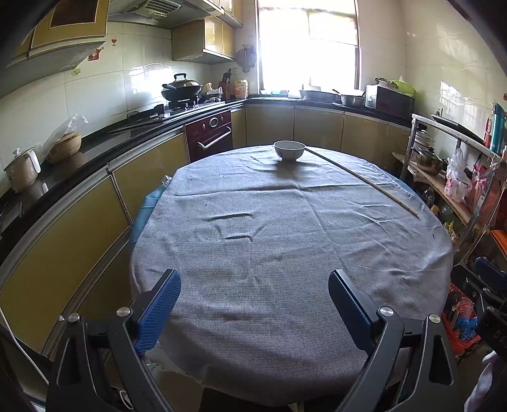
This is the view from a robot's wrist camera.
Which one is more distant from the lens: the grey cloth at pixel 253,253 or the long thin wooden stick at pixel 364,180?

The long thin wooden stick.

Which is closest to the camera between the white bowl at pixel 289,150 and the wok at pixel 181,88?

The white bowl.

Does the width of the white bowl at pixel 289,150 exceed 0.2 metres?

No.

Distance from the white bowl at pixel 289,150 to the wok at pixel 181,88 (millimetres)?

912 millimetres.

